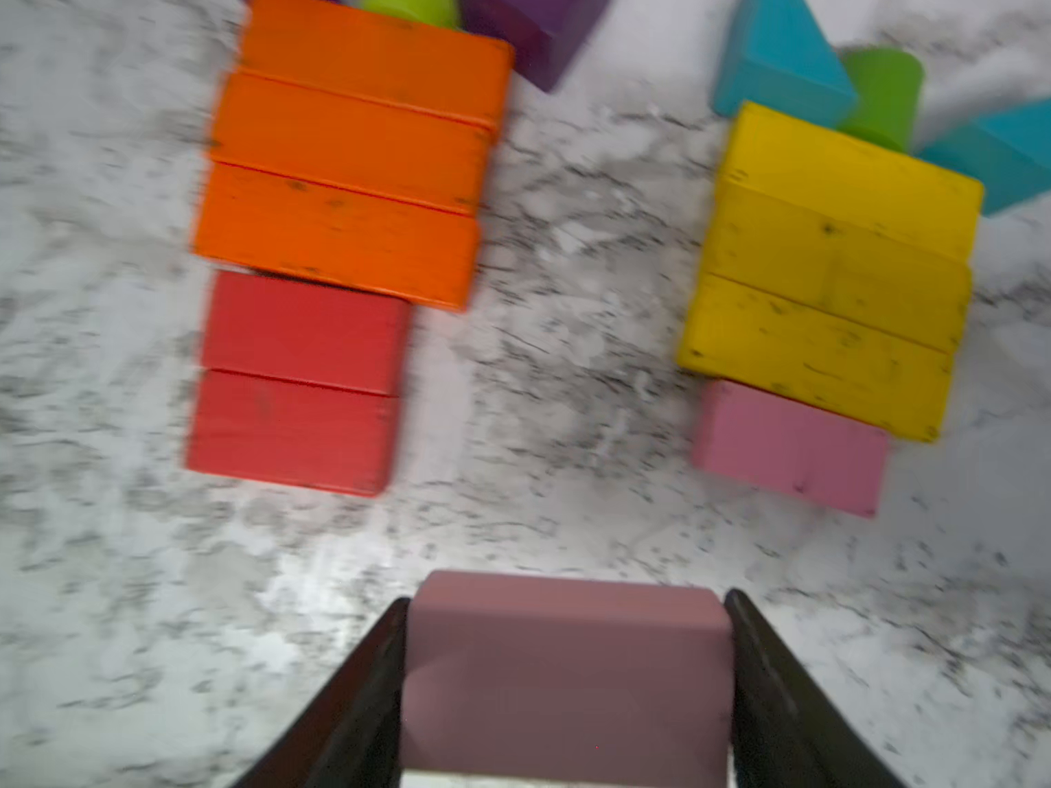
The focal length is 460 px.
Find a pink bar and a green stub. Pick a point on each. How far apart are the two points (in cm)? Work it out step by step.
Pink bar: at (567, 680), depth ≈ 7.8 cm
Green stub: at (883, 71), depth ≈ 16.4 cm
Gap in the image plane ≈ 18.5 cm
Depth gap = 16.4 - 7.8 = 8.6 cm
Total distance = √(gap in the image plane² + depth gap²) = √(18.5² + 8.6²) = 20.4 cm
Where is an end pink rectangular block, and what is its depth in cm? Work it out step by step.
Location: (769, 440)
Edge pixels: (699, 420), (881, 474)
Size in the image = √((881 - 699)² + (474 - 420)²) = 190 px
Physical size ≈ 6.2 cm
Distance = focal length × physical size / size in the image = 460 × 6.2 / 190 = 15.0 cm
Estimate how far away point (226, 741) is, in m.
0.152
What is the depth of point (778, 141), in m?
0.161
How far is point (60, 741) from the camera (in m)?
0.149
